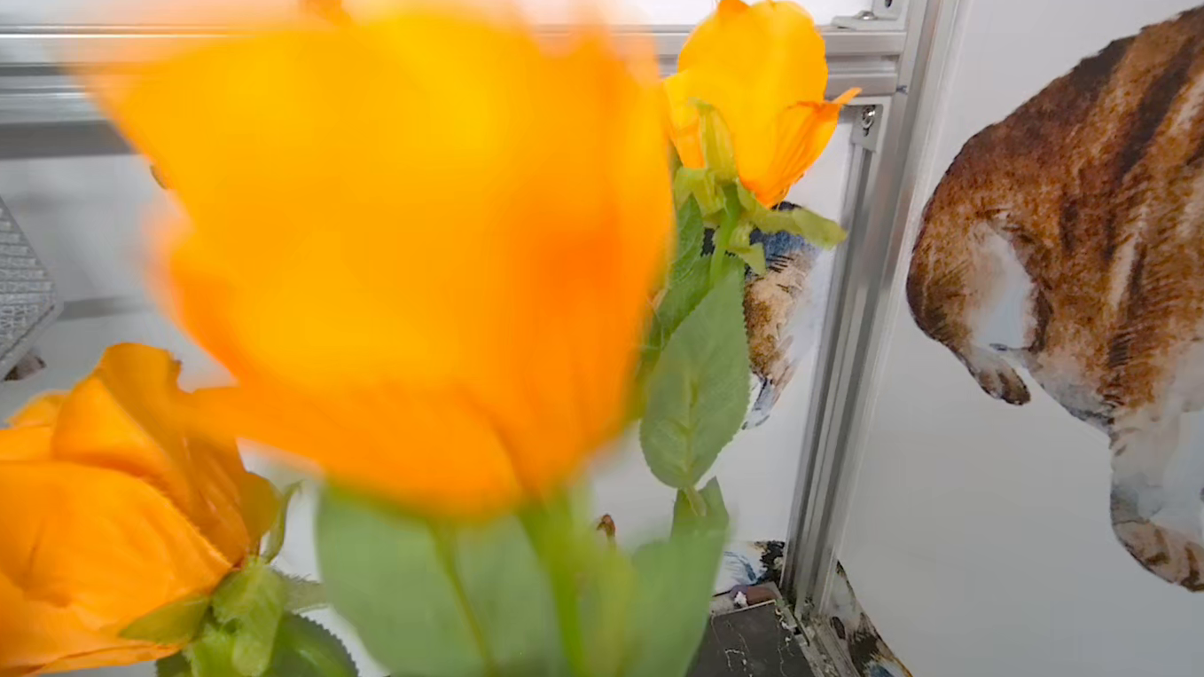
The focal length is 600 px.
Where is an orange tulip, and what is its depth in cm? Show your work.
Pixel: (753, 59)
Opposite edges: (682, 50), (830, 137)
Size in the image = √((830 − 682)² + (137 − 50)²) = 172 px
Real size ≈ 5.4 cm
Distance = focal length × real size / size in the image = 600 × 5.4 / 172 = 18.8 cm
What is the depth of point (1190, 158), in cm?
23.2
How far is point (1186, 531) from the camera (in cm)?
25.5
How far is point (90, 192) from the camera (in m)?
0.28
